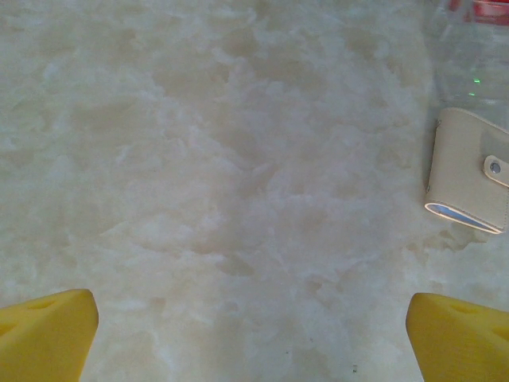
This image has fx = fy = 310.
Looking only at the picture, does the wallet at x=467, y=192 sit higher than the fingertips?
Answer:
Yes.
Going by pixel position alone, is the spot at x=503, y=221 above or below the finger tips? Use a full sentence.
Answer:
The spot at x=503, y=221 appears above the finger tips in the camera image.
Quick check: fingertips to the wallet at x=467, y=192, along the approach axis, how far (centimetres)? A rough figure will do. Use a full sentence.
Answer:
To be level with the wallet at x=467, y=192, the gripper must still advance 18 centimetres.
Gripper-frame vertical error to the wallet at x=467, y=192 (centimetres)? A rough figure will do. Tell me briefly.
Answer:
Move the gripper 5 centimetres down.
